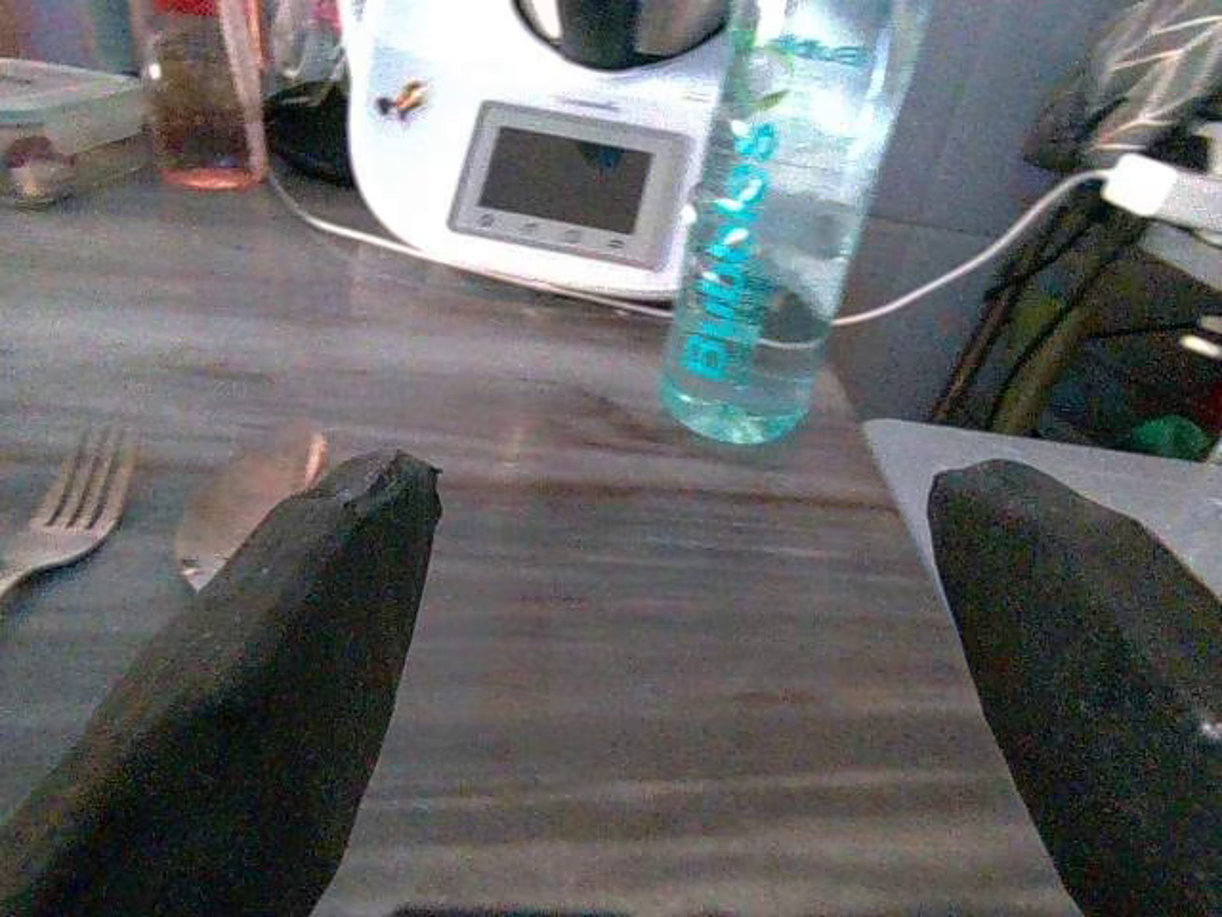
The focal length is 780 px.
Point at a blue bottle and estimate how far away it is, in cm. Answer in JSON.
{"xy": [821, 67], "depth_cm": 25.6}
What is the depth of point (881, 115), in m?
0.271
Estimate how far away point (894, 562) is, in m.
0.285
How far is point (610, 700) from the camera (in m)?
0.211
